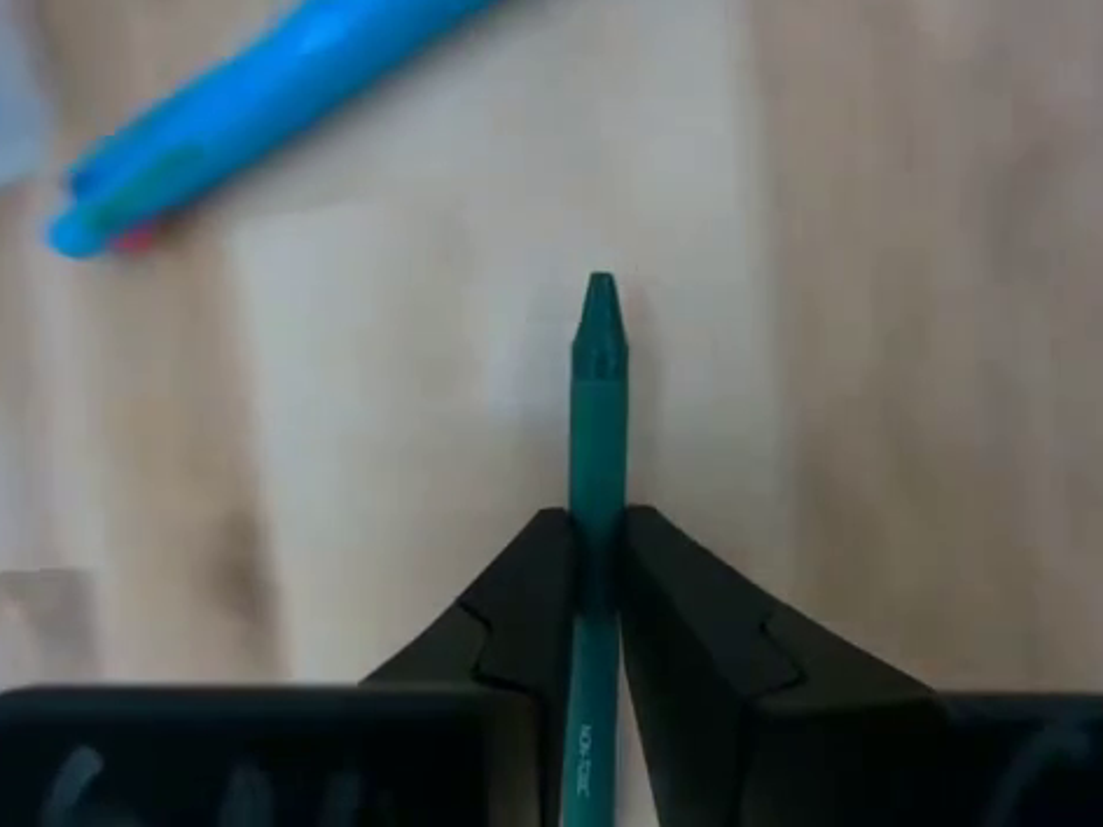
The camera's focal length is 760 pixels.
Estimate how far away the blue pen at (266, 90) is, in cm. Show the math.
Physical span ≈ 1.5 cm
Endpoints: (240, 51), (296, 135)
Span in pixels = √((296 - 240)² + (135 - 51)²) = 101 px
Depth = focal length × physical span / span in pixels = 760 × 1.5 / 101 = 11.3 cm
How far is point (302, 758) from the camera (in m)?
0.035
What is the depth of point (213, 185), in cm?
12.6
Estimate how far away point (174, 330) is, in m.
0.136
